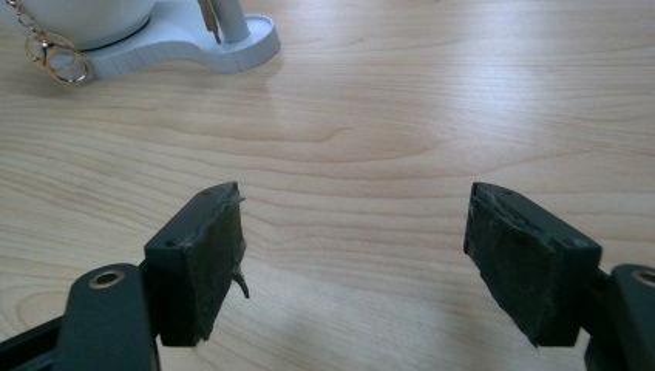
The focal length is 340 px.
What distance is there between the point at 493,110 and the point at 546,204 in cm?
6.1

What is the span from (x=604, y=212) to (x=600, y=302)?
0.085 meters

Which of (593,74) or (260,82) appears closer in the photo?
(593,74)

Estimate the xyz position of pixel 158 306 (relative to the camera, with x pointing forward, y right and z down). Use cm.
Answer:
(6.8, -3.4, 2.5)

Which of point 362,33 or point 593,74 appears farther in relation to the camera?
point 362,33

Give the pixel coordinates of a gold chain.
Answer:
[54,59]

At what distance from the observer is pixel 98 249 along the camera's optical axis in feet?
0.505

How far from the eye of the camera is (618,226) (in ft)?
0.402

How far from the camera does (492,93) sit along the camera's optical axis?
0.181 metres

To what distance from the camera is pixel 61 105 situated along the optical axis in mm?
250

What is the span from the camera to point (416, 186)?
149mm

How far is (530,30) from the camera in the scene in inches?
8.47

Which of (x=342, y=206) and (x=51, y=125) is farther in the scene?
(x=51, y=125)

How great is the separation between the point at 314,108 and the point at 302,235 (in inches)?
3.39

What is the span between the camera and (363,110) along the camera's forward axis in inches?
7.43

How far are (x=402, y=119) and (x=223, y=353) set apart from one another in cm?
13.6

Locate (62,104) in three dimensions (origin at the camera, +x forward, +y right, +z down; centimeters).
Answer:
(25.2, -20.0, -6.2)

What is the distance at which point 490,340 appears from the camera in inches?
4.14
